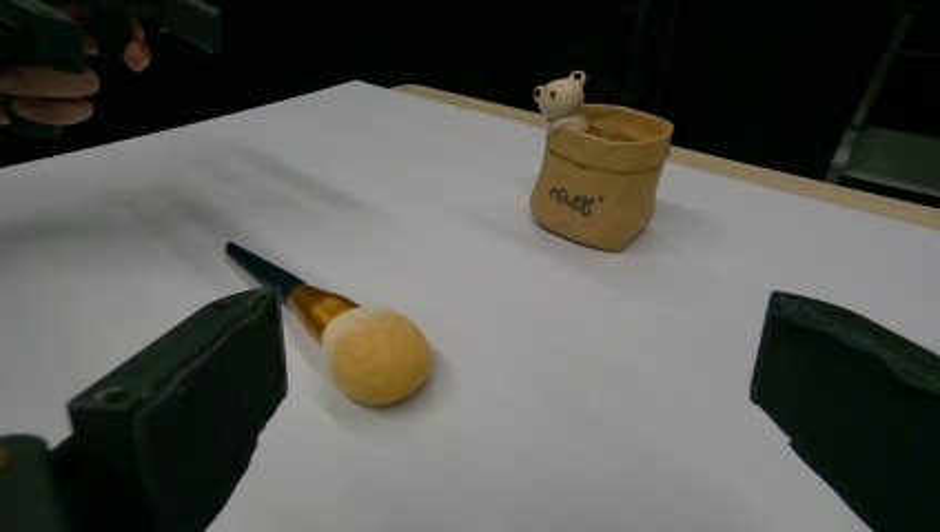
The distance from the makeup brush located at 373,342 to the tan bag-shaped holder located at 593,202 is 169 mm.
The width of the tan bag-shaped holder is 73 mm.
